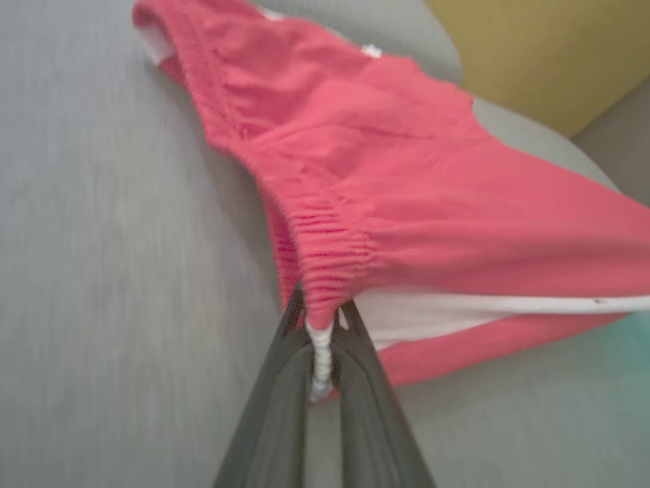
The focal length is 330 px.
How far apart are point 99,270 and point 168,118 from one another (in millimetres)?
87

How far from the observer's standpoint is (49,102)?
137 millimetres

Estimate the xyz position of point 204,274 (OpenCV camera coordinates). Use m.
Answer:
(-0.045, 0.011, 0.121)

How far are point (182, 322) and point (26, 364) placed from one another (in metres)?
0.04

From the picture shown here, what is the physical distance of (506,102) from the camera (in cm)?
64.0

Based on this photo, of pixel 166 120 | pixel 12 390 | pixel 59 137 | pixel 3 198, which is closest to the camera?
pixel 12 390

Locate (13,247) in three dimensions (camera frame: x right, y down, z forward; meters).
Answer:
(-0.098, 0.001, 0.099)

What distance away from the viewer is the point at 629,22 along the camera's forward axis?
0.52 m

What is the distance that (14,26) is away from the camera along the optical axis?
156 mm

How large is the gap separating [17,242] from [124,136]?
63 mm

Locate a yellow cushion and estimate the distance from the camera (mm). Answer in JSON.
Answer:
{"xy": [564, 55], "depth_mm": 569}

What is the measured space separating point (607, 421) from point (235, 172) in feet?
0.81

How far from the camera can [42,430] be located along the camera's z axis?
7.9 centimetres

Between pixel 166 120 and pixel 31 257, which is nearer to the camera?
pixel 31 257

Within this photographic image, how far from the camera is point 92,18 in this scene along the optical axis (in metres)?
0.18

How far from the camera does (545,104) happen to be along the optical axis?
2.095 feet

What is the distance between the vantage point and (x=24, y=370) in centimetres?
8.4

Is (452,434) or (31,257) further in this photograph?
(452,434)
